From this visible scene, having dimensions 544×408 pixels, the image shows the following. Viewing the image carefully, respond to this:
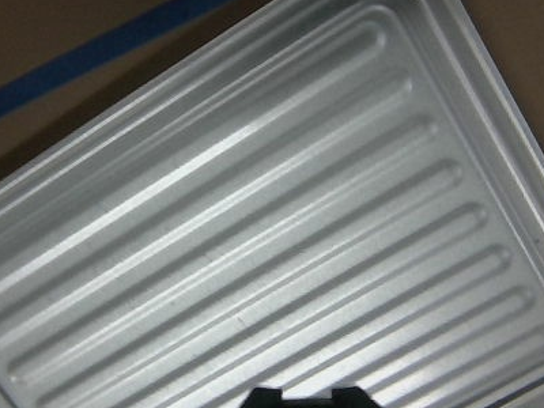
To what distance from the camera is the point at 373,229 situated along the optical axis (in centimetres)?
25.9

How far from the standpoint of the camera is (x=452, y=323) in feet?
0.879

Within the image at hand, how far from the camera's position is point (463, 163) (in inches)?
9.92

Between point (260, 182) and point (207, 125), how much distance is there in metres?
0.031

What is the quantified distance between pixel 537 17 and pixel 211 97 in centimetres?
12.7

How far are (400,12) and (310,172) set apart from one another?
0.228 ft

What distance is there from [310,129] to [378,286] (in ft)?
0.234

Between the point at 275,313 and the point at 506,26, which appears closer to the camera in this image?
the point at 506,26

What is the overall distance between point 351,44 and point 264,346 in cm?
13.0

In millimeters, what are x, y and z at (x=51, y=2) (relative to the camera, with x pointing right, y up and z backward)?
(-85, 78, -241)

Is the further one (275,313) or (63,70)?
(275,313)

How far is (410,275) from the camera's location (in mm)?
263

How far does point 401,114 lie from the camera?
0.813 feet

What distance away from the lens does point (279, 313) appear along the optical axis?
268 millimetres

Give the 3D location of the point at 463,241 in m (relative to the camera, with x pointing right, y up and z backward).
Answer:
(0.078, -0.015, -0.259)

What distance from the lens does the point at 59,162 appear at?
252 millimetres

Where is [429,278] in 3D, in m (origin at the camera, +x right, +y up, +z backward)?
(0.065, -0.031, -0.263)

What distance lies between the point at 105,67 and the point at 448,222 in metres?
0.150

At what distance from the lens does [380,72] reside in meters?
0.244

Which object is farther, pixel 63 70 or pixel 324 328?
pixel 324 328

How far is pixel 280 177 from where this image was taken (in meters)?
0.255
